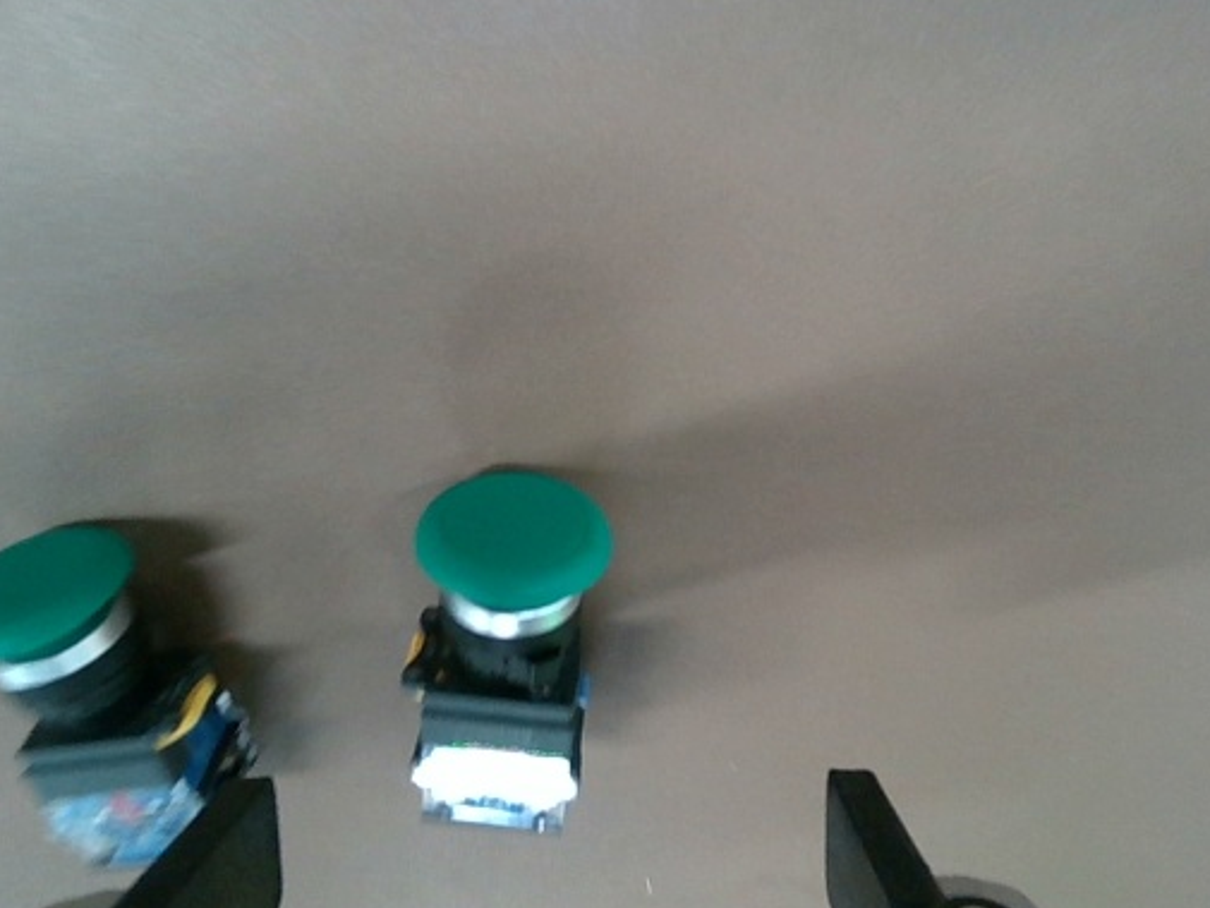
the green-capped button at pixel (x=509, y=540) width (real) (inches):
1.5
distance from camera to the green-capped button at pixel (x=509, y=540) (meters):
0.179
